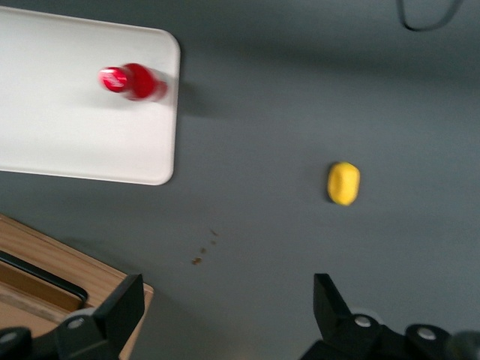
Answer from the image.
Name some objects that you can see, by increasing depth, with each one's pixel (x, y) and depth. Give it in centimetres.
1. red bottle: [136, 82]; 36.5 cm
2. white tray: [56, 118]; 50.7 cm
3. yellow lemon: [343, 179]; 52.2 cm

